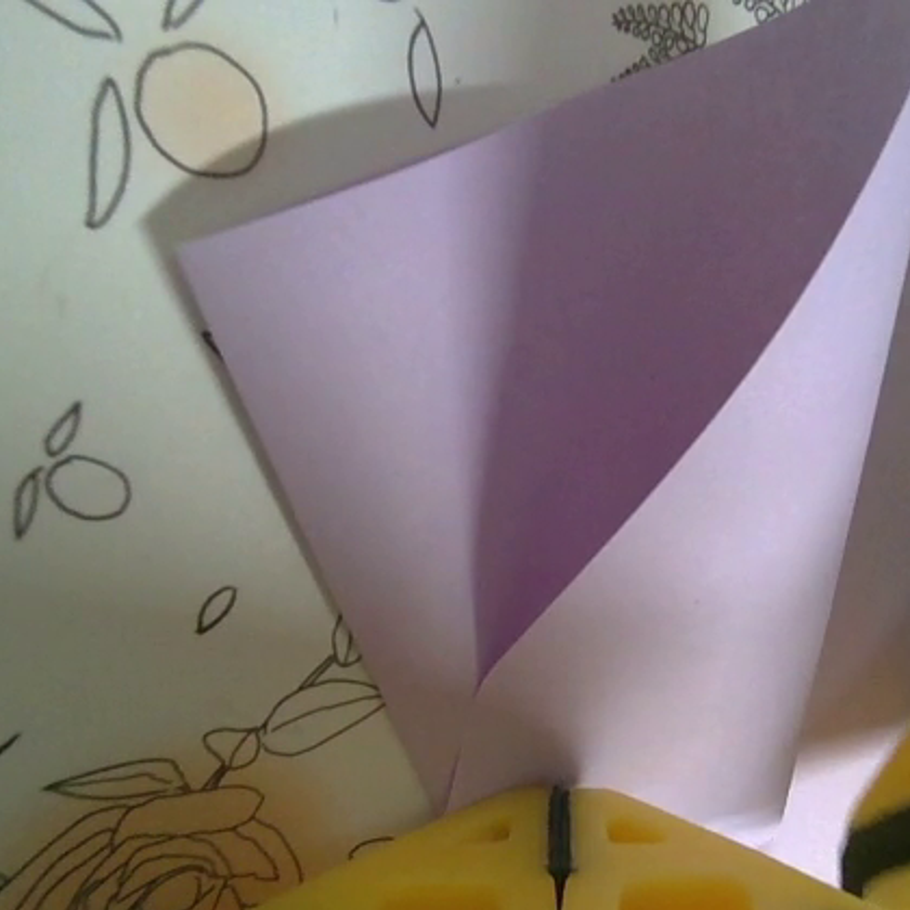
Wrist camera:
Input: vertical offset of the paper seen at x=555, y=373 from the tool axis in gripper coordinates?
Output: 4.9 centimetres up
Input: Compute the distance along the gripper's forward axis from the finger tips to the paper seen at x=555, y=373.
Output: 0.9 centimetres
